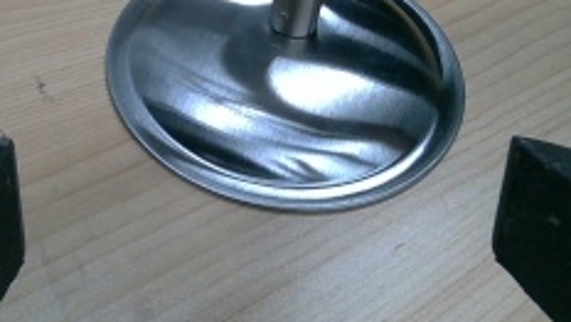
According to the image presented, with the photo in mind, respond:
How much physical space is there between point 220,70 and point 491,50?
4.84 inches

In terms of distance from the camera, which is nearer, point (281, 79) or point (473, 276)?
point (473, 276)

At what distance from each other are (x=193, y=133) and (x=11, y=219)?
0.371ft

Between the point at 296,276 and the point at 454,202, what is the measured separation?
0.065 meters

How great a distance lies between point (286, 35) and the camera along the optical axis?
213mm

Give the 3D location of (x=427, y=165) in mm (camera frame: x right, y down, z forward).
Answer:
(50, 1, 205)

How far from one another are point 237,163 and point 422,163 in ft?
0.223

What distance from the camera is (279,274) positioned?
0.572 feet

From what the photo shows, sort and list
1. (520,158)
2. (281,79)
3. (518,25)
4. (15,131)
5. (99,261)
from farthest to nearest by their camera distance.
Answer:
(518,25) > (281,79) > (15,131) > (99,261) > (520,158)

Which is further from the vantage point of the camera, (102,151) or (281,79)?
(281,79)

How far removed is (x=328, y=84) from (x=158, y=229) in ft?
0.288

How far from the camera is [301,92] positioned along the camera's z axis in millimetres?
210

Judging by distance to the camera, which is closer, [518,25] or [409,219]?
[409,219]

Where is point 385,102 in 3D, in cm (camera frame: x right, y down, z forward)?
(3.8, -2.3, 21.5)

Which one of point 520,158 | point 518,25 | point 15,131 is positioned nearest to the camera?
point 520,158

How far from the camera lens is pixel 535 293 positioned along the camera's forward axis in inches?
3.78

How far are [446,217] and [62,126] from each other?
0.142 meters

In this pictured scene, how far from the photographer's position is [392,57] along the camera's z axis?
229 mm

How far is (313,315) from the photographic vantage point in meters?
0.169

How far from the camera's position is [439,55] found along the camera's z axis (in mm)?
237

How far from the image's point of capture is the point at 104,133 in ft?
0.632

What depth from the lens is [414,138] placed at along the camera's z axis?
0.687 ft

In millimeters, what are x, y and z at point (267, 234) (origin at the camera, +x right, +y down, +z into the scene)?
(-7, 24, 181)
